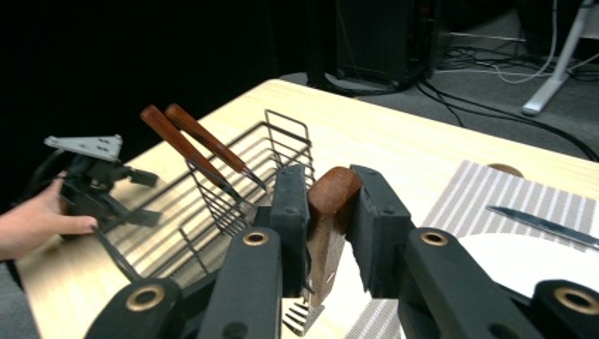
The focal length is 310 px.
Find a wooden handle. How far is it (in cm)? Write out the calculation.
Position in the image: (175, 113)
Edge pixels: (168, 107), (240, 170)
Apparent size = sqrt((240 - 168)**2 + (170 - 107)**2) = 96 px
Physical size ~ 9.6 cm
Distance from the camera = focal length * physical size / apparent size = 310 * 9.6 / 96 = 31.0 cm
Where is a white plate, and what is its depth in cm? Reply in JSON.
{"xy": [520, 259], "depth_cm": 29.4}
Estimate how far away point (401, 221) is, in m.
0.075
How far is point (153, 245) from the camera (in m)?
0.420
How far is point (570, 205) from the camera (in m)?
0.365
